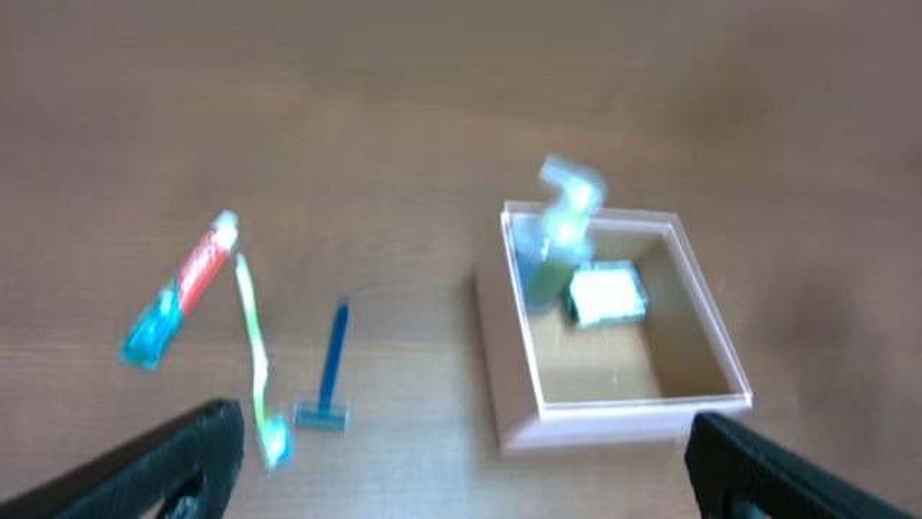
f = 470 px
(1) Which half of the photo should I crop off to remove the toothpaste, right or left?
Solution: left
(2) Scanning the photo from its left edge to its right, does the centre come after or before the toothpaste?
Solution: after
